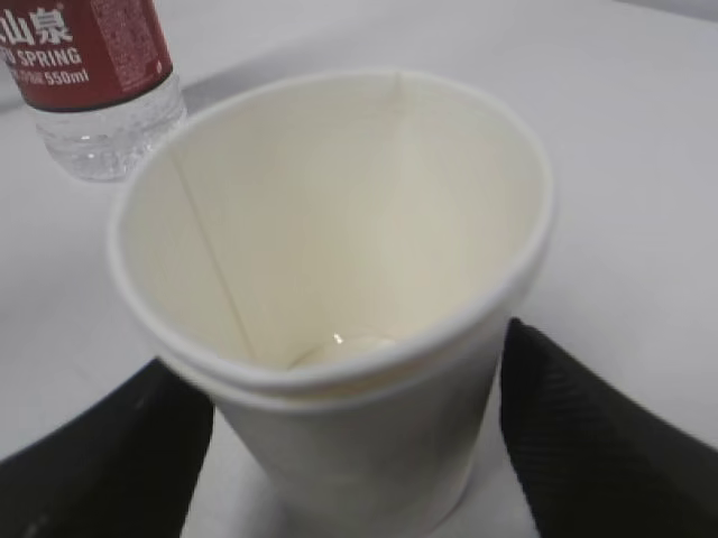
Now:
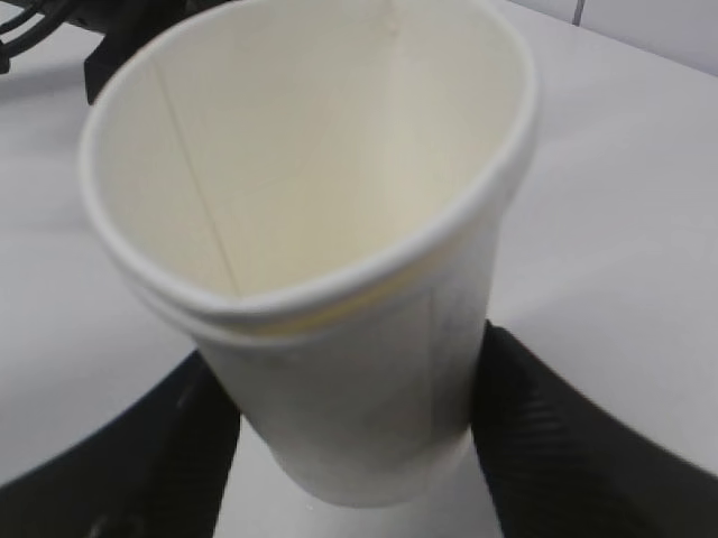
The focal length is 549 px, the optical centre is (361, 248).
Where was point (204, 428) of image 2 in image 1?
on the gripper
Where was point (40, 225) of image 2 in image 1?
out of view
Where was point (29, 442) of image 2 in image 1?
out of view
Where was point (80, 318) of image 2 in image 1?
out of view
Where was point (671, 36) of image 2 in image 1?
out of view
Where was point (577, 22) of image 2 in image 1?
out of view
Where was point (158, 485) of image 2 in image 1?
on the gripper
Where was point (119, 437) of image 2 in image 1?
on the gripper
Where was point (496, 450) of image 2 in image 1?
on the gripper
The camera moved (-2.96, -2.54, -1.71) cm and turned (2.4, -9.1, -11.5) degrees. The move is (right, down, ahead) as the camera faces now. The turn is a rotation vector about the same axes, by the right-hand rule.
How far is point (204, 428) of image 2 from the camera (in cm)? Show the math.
In image 1: it moves with the camera, so can't triangulate
Estimated depth ≈ 9.3 cm
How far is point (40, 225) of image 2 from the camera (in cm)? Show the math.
In image 1: out of view, so can't triangulate
Estimated depth ≈ 29.0 cm
